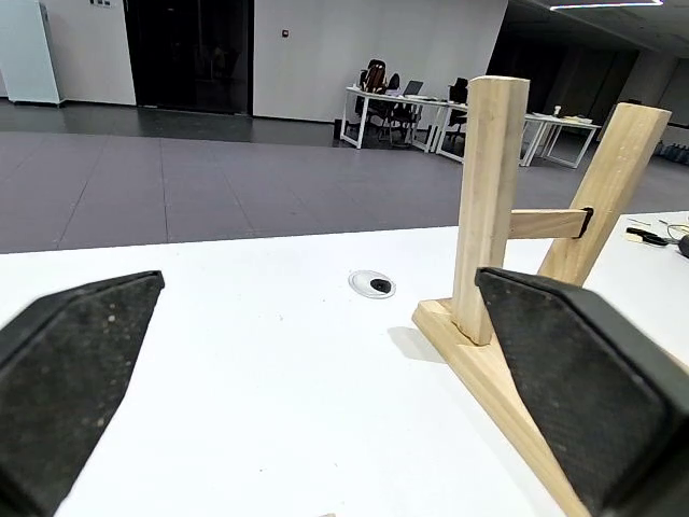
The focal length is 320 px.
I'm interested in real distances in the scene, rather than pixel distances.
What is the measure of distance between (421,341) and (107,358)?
30.2 cm

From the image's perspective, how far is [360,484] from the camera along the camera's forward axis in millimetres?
208

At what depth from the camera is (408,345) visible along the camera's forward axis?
329 mm

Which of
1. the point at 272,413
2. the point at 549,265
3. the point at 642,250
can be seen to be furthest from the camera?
the point at 642,250

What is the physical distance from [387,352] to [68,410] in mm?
276

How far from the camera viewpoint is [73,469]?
0.200 ft

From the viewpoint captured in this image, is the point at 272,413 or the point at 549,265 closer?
the point at 272,413

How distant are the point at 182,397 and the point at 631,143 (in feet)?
1.358

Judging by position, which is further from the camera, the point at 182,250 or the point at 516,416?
the point at 182,250

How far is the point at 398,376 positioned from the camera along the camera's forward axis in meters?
0.290

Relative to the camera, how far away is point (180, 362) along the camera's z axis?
0.268 m

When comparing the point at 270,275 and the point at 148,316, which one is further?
the point at 270,275

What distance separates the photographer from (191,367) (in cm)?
26.4

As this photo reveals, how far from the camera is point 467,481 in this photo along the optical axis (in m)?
0.218

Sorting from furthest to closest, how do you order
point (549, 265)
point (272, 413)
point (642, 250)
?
point (642, 250)
point (549, 265)
point (272, 413)

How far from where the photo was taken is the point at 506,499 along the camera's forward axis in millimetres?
212

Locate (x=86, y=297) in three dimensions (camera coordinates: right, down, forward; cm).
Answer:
(-5.2, 0.6, 6.7)

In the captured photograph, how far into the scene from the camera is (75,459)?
2.43 inches

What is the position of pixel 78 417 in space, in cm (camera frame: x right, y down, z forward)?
(-5.1, 2.9, 6.3)

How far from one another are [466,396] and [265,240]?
1.072 ft

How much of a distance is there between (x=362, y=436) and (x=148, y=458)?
139mm

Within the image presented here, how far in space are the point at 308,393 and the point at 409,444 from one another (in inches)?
3.31

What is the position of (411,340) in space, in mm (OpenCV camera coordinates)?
(74, 73, 336)
